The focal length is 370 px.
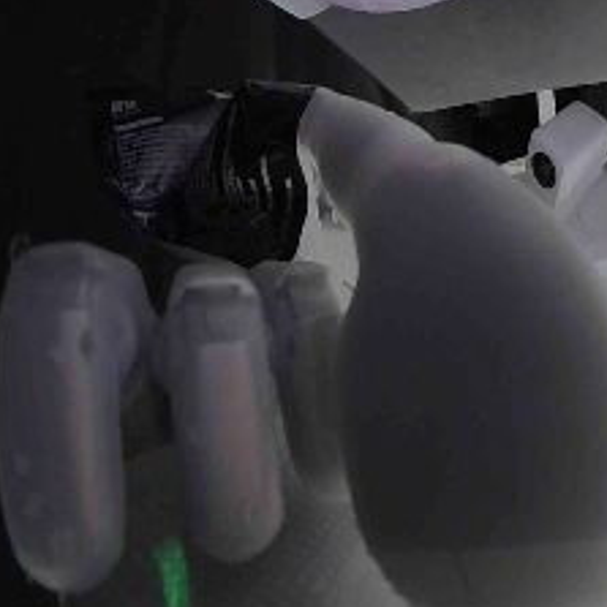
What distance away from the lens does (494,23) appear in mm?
365

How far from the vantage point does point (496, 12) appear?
0.344 meters

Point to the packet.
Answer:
(191, 181)

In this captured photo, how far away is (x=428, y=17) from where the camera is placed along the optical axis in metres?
0.375

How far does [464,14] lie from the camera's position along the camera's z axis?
35.8cm

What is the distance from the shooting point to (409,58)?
47.3cm

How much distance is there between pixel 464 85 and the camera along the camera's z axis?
0.540 meters

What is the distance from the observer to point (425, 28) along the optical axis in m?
0.396

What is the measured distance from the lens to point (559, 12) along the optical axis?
1.025 ft
